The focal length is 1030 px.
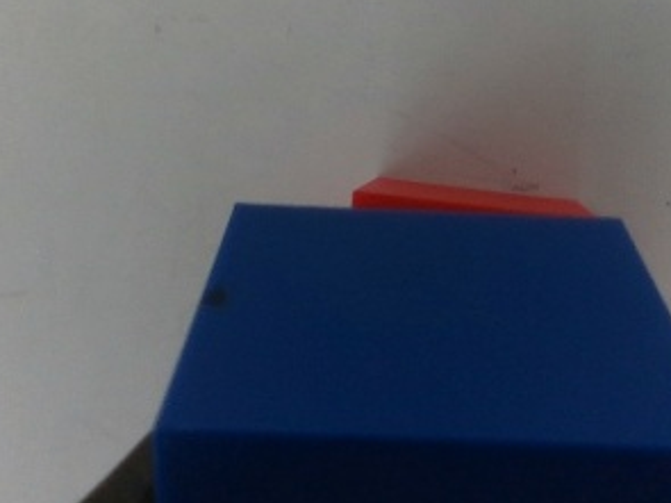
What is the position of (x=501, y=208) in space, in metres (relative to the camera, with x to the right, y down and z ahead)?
(0.038, -0.010, 0.232)

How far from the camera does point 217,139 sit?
0.822 ft

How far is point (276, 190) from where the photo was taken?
0.249 meters

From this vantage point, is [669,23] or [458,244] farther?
[669,23]

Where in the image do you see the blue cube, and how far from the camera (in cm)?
(446, 394), 10.7 cm

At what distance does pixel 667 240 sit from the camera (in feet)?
0.794

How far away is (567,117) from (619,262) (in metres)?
0.112

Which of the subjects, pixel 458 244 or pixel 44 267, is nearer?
pixel 458 244

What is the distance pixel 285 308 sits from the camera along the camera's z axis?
0.123 metres

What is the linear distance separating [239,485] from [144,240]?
0.160 metres

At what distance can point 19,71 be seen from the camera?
0.254 metres

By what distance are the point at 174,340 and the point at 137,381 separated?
14 mm

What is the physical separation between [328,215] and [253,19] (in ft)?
0.355

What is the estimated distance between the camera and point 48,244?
0.846 feet

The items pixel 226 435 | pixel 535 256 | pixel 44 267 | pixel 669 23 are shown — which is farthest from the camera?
pixel 44 267

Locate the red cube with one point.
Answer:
(467, 199)

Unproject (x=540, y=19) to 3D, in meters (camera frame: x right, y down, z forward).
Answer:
(0.048, -0.054, 0.240)

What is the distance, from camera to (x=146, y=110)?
0.825 feet

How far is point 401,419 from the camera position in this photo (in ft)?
0.338
